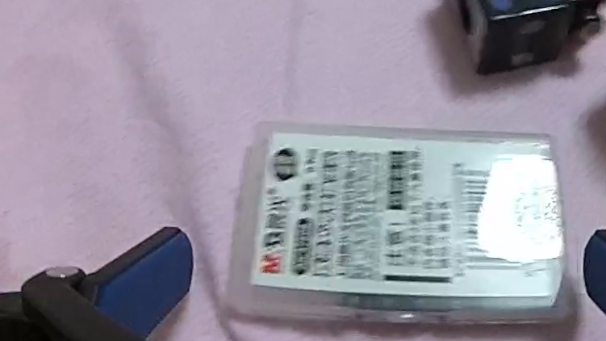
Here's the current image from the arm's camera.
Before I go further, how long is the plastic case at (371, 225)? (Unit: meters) ~0.092 meters
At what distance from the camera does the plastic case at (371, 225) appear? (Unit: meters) ~0.163 meters
